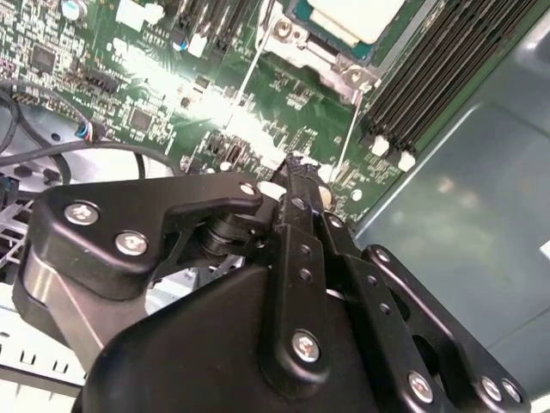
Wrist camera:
farther from viewpoint the cpu at [357, 15] vs the spot at [65, 234]	the cpu at [357, 15]
Euclidean the cpu at [357, 15]–the spot at [508, 314]	5.9 inches
the thin metal lever at [251, 64] to the silver cover at [322, 51] straight line	1.6 inches
the thin metal lever at [251, 64] z distance from camera	7.4 inches
the spot at [121, 93] / the spot at [526, 95] distance	8.5 inches
